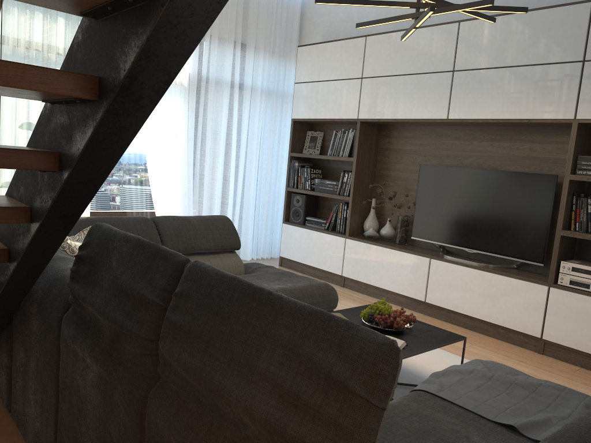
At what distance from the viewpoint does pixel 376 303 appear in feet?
9.78

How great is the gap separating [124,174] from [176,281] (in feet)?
14.4

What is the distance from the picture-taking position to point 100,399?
144 centimetres

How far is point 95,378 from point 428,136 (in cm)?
398

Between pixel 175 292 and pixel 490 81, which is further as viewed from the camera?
pixel 490 81

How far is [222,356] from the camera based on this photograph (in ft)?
3.39

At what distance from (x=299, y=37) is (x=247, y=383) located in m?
5.74

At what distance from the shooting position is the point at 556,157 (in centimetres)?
393

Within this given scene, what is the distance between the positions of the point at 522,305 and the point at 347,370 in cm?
342

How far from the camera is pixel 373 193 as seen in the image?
17.4 feet

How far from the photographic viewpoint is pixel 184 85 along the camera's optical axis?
5149mm

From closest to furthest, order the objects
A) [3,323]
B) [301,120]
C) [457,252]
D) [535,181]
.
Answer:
[3,323] → [535,181] → [457,252] → [301,120]

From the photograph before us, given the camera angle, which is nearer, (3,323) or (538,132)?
(3,323)

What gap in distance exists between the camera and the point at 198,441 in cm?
105

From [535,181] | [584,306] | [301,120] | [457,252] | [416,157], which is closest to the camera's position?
[584,306]

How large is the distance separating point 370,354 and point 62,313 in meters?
1.30

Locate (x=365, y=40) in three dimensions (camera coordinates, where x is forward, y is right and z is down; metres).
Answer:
(4.92, 0.67, -1.74)

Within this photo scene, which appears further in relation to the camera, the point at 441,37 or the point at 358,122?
the point at 358,122

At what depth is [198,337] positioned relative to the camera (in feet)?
3.61

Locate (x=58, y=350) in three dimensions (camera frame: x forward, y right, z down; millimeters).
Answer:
(1747, -809, 440)

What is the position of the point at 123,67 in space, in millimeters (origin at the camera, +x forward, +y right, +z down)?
(1007, -338, -303)

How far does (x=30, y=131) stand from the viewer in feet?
5.48

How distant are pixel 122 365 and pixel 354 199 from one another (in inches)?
155
